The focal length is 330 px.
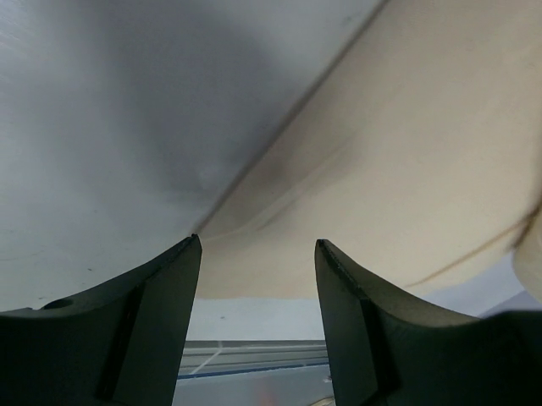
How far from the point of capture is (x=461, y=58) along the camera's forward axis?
0.525 feet

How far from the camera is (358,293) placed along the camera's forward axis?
0.085 metres

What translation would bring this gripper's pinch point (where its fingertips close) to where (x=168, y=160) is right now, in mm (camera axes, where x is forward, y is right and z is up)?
(0, -40, 38)

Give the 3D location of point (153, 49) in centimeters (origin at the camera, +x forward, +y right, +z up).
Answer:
(11.3, -4.0, 5.3)

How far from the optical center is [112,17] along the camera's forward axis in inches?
4.02

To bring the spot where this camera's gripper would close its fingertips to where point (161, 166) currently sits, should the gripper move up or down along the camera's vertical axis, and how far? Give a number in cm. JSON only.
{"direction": "up", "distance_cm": 3.5}

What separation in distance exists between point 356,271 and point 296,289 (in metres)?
0.207

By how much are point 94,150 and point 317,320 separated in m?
0.324

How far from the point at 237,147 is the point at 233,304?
17.0 centimetres

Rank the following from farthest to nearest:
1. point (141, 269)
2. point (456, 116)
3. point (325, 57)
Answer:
point (456, 116) > point (325, 57) > point (141, 269)

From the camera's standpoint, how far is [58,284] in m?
0.188

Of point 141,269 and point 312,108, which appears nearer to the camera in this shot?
point 141,269

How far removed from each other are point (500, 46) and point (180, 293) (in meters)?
0.188

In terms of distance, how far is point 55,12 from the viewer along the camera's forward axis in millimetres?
97

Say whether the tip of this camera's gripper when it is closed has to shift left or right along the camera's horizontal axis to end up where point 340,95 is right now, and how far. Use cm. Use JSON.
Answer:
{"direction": "right", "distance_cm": 3.8}

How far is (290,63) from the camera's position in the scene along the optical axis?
133 millimetres

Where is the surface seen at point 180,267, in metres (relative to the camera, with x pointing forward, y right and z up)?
(0.116, -0.031, -0.022)

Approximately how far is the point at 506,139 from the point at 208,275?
227mm

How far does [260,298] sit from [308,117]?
184 mm

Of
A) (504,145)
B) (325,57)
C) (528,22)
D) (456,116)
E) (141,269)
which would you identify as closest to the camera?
(141,269)

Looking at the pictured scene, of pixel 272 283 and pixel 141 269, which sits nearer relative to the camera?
pixel 141 269

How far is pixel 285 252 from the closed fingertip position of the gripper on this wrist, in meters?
0.099

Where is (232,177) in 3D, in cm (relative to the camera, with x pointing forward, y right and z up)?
(17.0, -1.9, 1.4)

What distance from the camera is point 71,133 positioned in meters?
0.125

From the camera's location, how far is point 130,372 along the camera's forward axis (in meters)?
0.078

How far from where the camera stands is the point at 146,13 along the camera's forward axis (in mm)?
104

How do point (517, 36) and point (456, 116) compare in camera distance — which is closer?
point (517, 36)
